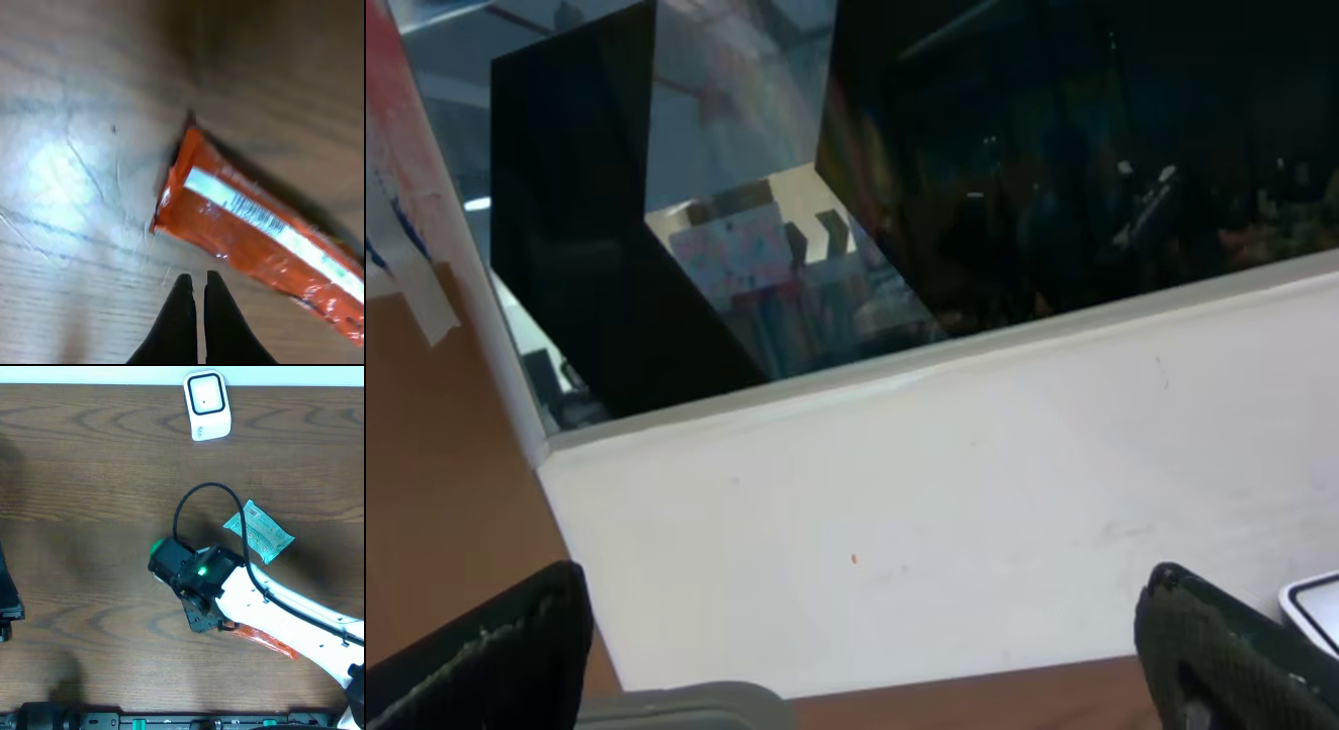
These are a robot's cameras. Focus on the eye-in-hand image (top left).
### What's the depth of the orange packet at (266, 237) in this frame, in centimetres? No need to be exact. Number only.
16

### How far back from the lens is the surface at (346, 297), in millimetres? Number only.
184

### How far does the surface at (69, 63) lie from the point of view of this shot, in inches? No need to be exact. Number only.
6

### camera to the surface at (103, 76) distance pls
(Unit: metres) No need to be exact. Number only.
0.14

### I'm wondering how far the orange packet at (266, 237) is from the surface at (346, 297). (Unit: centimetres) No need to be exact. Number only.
7

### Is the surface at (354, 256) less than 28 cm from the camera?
yes

